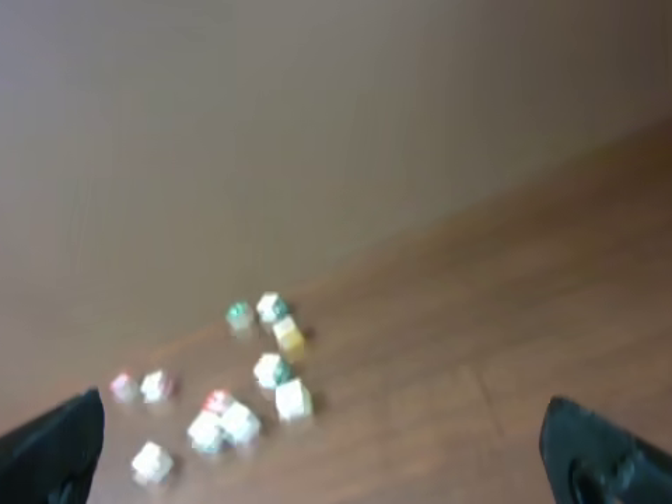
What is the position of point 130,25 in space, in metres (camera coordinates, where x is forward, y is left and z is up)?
(0.542, 0.250, 0.276)

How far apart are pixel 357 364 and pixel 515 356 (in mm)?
176

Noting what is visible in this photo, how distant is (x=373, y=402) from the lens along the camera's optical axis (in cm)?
48.1

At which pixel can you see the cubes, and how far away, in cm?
(273,377), 54.9 cm

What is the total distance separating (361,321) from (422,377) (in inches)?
5.28

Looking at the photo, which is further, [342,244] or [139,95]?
[342,244]

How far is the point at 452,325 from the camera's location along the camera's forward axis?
52.4cm

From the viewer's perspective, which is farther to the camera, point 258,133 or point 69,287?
point 69,287

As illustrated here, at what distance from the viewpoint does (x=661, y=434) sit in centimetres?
34.4

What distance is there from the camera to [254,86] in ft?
1.945

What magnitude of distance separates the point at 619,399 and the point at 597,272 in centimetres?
16.3

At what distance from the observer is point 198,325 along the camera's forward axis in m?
0.760

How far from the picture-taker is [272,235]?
69.8 cm

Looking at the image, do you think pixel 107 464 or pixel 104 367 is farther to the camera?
pixel 104 367

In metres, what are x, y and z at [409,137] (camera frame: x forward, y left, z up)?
(0.653, -0.105, 0.163)

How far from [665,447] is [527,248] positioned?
282 millimetres

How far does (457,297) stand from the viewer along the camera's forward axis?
55.8 cm

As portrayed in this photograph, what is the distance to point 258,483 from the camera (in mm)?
459
